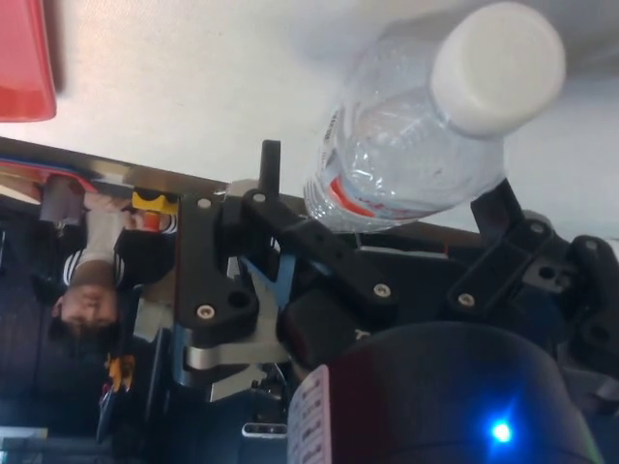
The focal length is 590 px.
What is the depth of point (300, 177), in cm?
56.1
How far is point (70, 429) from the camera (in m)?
4.20
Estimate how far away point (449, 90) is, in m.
0.16
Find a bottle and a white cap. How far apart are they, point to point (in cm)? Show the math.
Bottle: pixel (424, 116), depth ~ 17.9 cm
White cap: pixel (499, 63), depth ~ 15.0 cm
Offset in the image plane ~ 1.5 cm
Depth offset = 17.9 - 15.0 = 2.9 cm
Total distance = sqrt(offset in the image plane**2 + depth offset**2) = sqrt(1.5**2 + 2.9**2) = 3.3 cm
